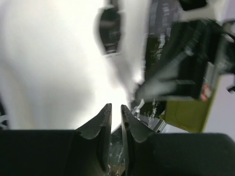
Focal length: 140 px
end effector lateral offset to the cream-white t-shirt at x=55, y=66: 5 centimeters to the left
